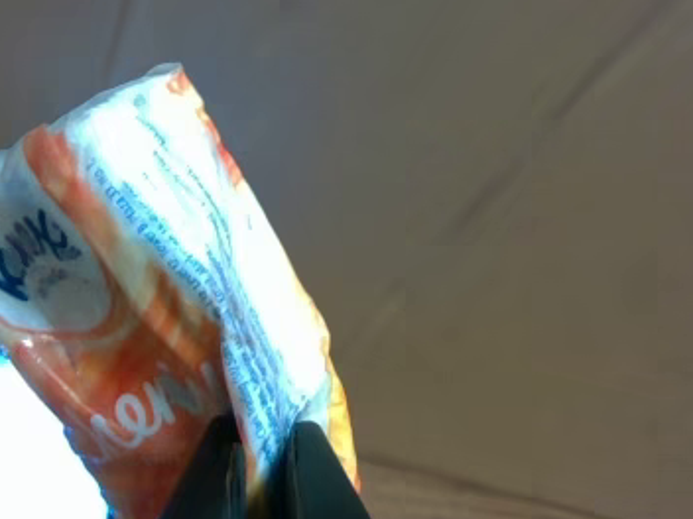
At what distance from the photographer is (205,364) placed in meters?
0.090

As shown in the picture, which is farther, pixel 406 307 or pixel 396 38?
pixel 406 307

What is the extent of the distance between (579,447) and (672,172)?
0.707 feet

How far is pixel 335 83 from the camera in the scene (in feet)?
0.715

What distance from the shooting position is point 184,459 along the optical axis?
95 mm

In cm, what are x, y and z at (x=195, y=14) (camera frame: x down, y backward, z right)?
(-7.9, -19.7, -4.8)

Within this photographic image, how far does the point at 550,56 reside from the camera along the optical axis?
0.700ft

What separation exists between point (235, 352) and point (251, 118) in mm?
156

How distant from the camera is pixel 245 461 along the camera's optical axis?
8.2 centimetres

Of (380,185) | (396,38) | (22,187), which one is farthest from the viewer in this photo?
(380,185)

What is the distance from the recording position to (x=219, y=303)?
3.49 inches

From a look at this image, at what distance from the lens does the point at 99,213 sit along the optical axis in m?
0.084

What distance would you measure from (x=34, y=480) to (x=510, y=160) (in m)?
0.206

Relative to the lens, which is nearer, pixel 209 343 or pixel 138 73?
pixel 209 343

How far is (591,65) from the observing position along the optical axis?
0.710 ft

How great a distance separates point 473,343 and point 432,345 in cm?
2.0

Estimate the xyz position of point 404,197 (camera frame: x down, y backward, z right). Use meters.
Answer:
(-0.025, -0.258, 0.022)

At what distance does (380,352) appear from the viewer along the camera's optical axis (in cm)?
33.5

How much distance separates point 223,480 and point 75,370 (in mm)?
33

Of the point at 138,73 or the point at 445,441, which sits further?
the point at 445,441

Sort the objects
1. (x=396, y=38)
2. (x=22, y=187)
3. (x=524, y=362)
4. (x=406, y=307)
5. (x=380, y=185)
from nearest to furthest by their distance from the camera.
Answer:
(x=22, y=187), (x=396, y=38), (x=380, y=185), (x=406, y=307), (x=524, y=362)

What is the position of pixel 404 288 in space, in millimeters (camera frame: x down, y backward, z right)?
(13, -299, 26)

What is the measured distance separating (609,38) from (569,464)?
0.300 metres
